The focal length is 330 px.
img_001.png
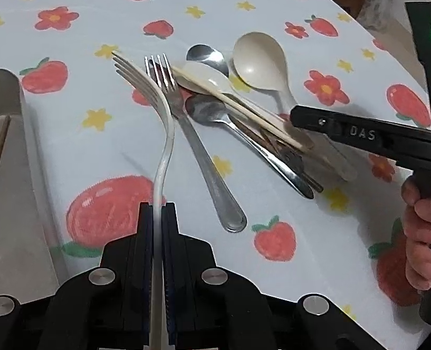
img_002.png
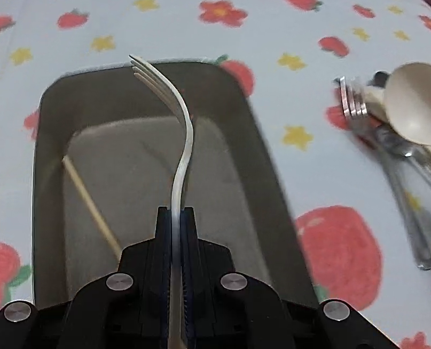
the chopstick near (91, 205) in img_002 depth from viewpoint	7.7 inches
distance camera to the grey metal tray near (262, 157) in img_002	7.1 inches
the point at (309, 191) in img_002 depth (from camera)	9.0 inches
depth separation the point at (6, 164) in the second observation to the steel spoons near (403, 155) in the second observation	2.2 inches
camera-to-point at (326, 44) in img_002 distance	12.8 inches
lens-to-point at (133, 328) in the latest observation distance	2.7 inches
